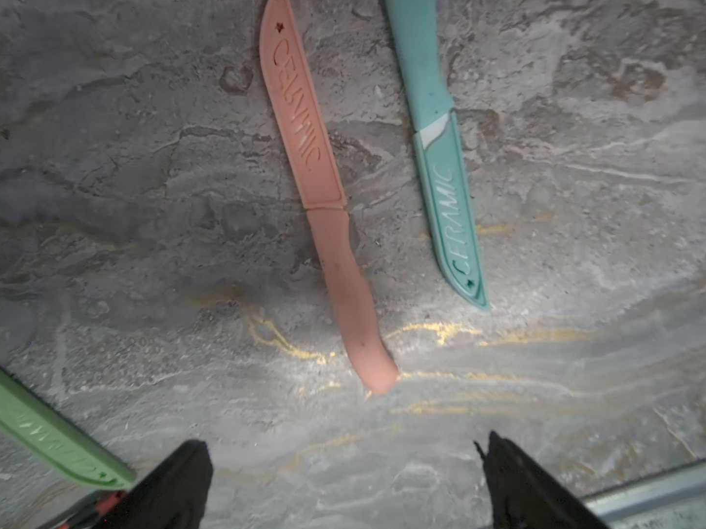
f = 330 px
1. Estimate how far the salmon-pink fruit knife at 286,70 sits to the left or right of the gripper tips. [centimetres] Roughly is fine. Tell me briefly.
Best guess: 3 centimeters to the left.
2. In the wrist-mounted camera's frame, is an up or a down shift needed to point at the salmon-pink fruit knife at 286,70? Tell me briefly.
Up, as the camera sees it.
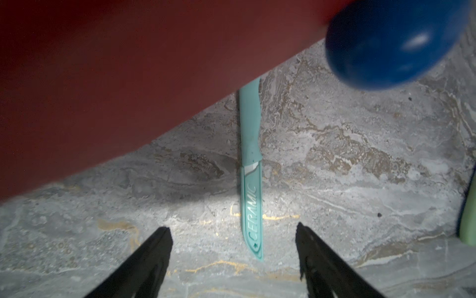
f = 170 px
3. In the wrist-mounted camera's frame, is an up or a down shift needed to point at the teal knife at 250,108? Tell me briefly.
Up, as the camera sees it.
